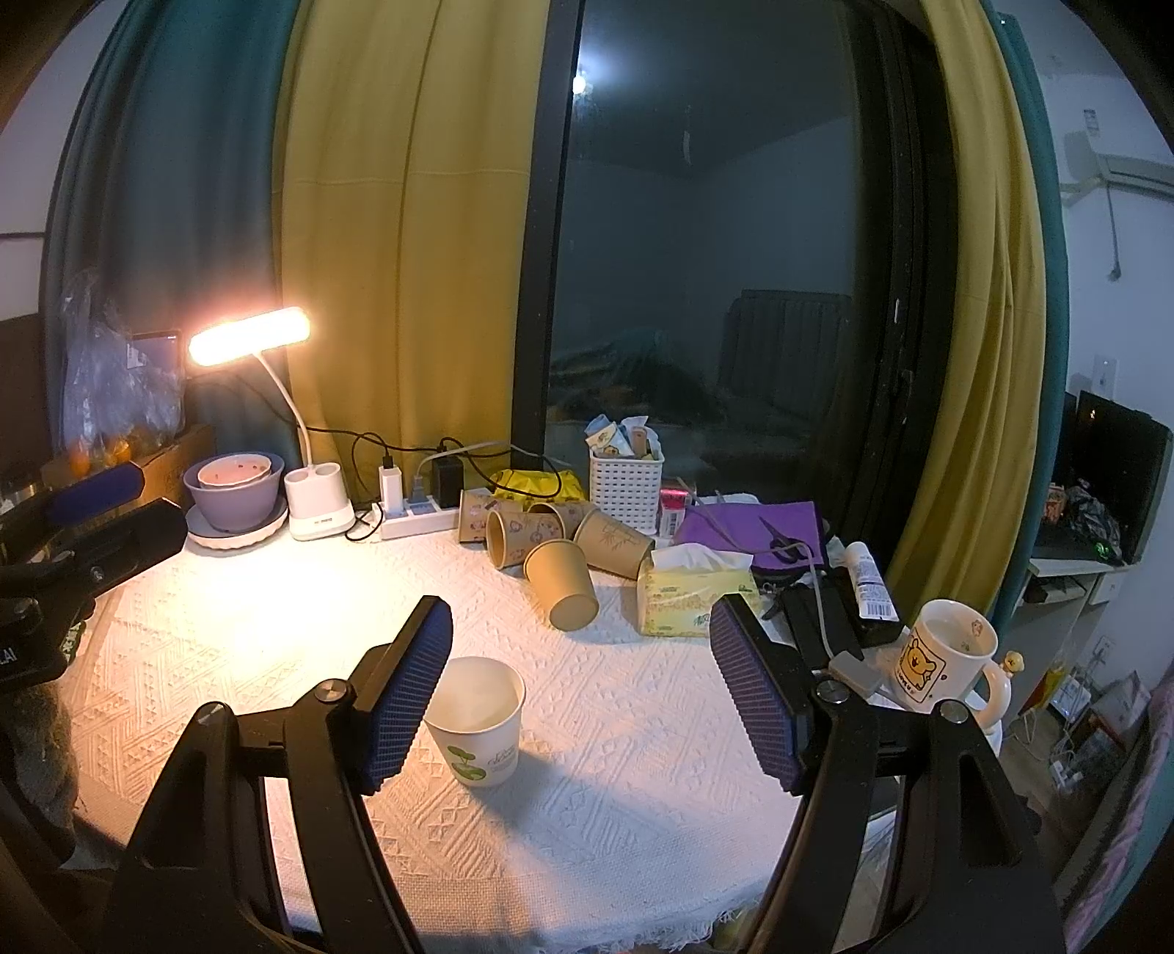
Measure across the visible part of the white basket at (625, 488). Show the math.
True span ≈ 9.6 cm
Edge pixels: (589, 492), (658, 495)
Apparent span = √((658 − 589)² + (495 − 492)²) = 69 px
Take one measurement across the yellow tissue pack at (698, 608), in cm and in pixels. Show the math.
True span ≈ 7.0 cm
Edge pixels: (698, 636), (699, 567)
Apparent span = √((699 − 698)² + (636 − 567)²) = 69 px
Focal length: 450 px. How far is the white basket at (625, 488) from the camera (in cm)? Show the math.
Distance from the camera = focal length × true span ÷ apparent span = 450 × 9.6 ÷ 69 = 62.6 cm
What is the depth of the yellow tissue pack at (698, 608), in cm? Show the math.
Distance from the camera = focal length × true span ÷ apparent span = 450 × 7.0 ÷ 69 = 45.7 cm
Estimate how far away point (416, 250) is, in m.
0.505
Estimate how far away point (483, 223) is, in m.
0.502
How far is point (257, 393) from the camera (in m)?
0.549
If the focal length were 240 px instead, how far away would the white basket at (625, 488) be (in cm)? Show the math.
Distance from the camera = focal length × true span ÷ apparent span = 240 × 9.6 ÷ 69 = 33.4 cm
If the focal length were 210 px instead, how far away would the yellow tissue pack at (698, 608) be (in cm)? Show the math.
Distance from the camera = focal length × true span ÷ apparent span = 210 × 7.0 ÷ 69 = 21.3 cm
